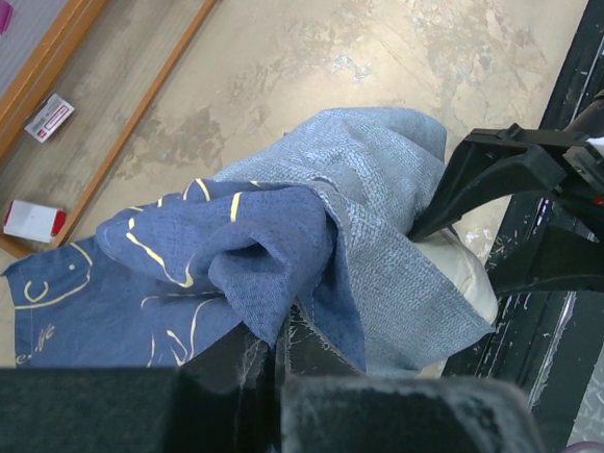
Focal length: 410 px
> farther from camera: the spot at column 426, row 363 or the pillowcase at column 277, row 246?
spot at column 426, row 363
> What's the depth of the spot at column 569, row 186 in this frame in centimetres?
22.1
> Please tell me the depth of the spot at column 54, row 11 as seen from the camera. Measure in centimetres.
48.5
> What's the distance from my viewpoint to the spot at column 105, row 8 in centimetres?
65.3
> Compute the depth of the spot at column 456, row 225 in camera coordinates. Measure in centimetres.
51.7
